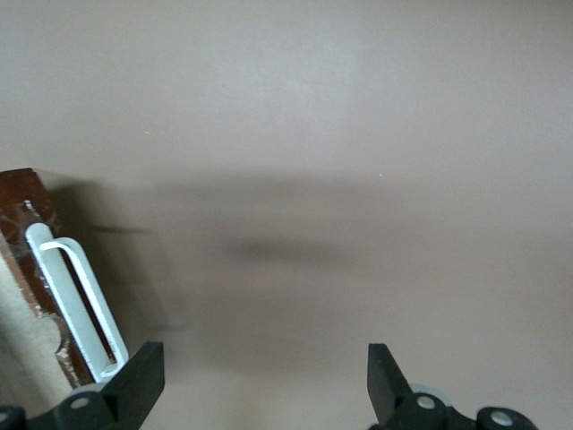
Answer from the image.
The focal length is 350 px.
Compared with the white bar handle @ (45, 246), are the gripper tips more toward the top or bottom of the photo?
Bottom
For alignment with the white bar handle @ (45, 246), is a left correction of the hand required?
Yes
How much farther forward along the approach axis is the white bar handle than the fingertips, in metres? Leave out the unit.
0.198
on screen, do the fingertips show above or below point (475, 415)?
Above
